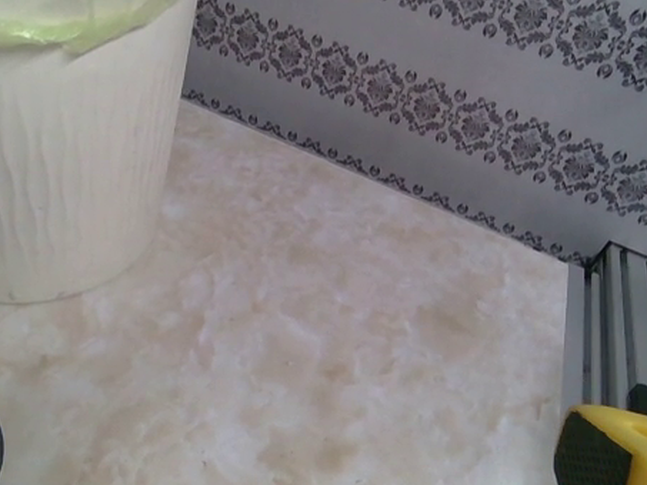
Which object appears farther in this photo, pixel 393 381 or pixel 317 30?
pixel 317 30

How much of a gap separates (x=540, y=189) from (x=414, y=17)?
0.796ft

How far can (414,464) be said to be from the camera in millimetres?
401

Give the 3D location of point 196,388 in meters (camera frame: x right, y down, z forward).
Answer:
(-0.091, 0.104, 0.398)

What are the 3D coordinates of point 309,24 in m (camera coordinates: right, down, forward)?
(-0.017, -0.257, 0.655)

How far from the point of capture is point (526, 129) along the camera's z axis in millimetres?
635

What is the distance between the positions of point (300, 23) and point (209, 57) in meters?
0.14

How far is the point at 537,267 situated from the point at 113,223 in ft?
1.41

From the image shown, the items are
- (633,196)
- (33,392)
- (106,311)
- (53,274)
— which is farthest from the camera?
(633,196)

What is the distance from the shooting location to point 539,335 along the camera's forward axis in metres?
0.53

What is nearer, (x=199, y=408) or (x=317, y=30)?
(x=199, y=408)

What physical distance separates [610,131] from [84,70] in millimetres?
531

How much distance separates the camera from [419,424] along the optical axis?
0.43m

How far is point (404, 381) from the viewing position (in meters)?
0.45

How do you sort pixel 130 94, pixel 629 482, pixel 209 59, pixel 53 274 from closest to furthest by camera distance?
pixel 629 482 < pixel 130 94 < pixel 53 274 < pixel 209 59

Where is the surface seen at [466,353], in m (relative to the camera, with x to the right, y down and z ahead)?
(0.120, 0.093, 0.491)

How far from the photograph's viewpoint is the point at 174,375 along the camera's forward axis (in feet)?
1.31

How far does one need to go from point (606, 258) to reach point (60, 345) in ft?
1.90

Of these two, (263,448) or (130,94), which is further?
(263,448)

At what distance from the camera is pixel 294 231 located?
0.55 meters

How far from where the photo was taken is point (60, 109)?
30.0 cm

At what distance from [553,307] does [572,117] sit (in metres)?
0.20

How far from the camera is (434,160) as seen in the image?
2.277ft
